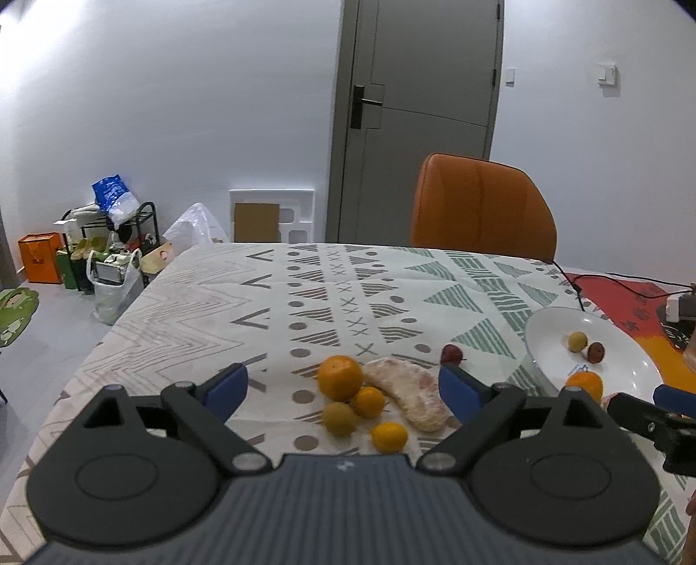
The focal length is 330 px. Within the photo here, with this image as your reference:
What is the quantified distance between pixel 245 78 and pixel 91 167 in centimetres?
110.2

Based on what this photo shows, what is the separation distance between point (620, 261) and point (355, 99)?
1.408 metres

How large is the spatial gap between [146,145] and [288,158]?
2.751ft

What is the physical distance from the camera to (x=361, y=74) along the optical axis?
1385mm

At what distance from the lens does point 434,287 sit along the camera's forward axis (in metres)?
0.447

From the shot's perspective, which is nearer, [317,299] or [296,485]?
[296,485]

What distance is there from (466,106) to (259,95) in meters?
1.115

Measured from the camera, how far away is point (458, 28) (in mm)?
1255

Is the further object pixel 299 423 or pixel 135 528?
pixel 299 423

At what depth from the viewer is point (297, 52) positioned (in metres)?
1.301

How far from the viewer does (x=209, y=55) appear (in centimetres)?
124.1

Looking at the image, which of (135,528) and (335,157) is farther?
(335,157)

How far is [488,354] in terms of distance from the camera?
1.078 feet

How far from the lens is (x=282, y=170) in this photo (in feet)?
5.298

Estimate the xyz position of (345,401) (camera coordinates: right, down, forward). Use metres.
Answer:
(0.001, 0.095, 0.264)

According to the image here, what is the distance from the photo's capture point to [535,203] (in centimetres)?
80.1

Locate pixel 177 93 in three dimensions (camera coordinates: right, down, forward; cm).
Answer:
(-89.3, -105.0, 132.2)

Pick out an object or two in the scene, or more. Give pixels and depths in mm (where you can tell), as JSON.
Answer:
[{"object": "dark red fruit", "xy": [451, 354], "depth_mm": 303}, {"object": "orange chair", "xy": [483, 208], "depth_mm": 827}, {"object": "green-brown fruit", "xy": [339, 418], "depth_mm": 230}, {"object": "rack", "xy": [150, 214], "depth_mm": 1564}, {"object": "black cable", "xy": [572, 282]}, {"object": "peeled pomelo segment", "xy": [409, 398], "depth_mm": 261}]
